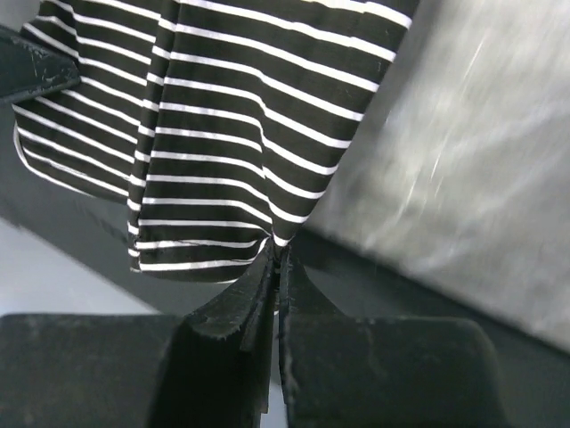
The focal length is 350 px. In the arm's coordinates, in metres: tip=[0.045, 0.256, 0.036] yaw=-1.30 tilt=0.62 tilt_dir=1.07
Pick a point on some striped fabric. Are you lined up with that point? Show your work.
Striped fabric: at (212, 115)
Spot straight below the gripper: (307, 227)
Gap right in the picture ~ -0.036 m
Gap up in the picture ~ 0.054 m
Picture right, in the arm's axes = (cos(yaw), sin(yaw)) = (cos(-1.30), sin(-1.30)) = (0.267, -0.964)
Picture up, in the arm's axes = (-sin(yaw), cos(yaw)) = (0.964, 0.267)
Move = gap right * picture right + gap up * picture up = -0.036 * (0.267, -0.964) + 0.054 * (0.964, 0.267) = (0.042, 0.049) m
Goal = tip + move = (0.045, 0.256) + (0.042, 0.049) = (0.087, 0.305) m
Distance to move = sqrt(0.042**2 + 0.049**2) = 0.065 m
Lined up (within 0.02 m)? 0.065 >= 0.02, so no
